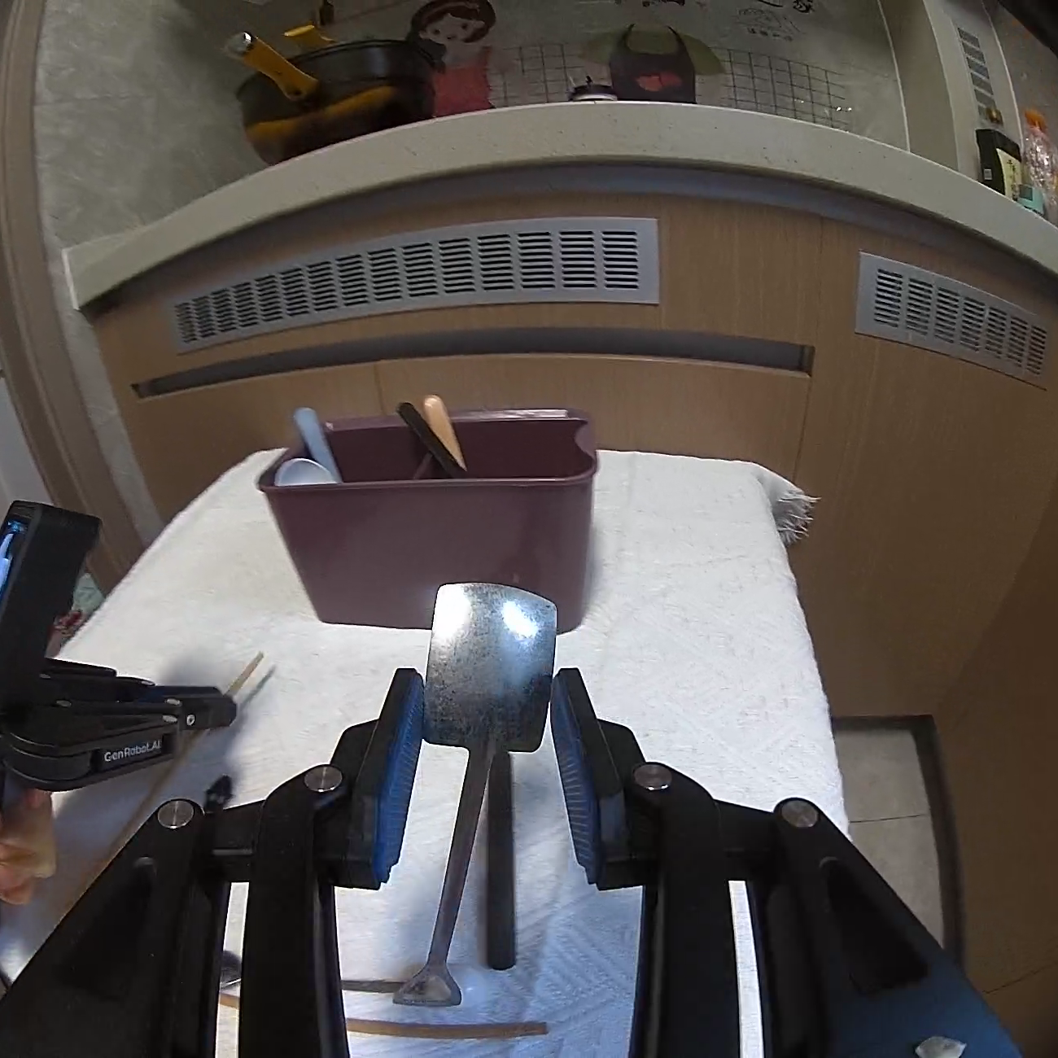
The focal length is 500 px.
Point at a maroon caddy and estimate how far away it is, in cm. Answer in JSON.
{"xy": [441, 536], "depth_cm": 26.2}
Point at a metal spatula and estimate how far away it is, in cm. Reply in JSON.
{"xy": [490, 675], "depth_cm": 13.0}
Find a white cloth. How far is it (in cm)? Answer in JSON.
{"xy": [693, 618], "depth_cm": 29.0}
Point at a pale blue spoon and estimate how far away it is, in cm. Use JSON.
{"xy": [315, 448], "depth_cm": 31.1}
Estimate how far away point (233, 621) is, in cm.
33.1
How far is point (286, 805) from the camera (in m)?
0.07
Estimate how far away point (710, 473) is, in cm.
43.3
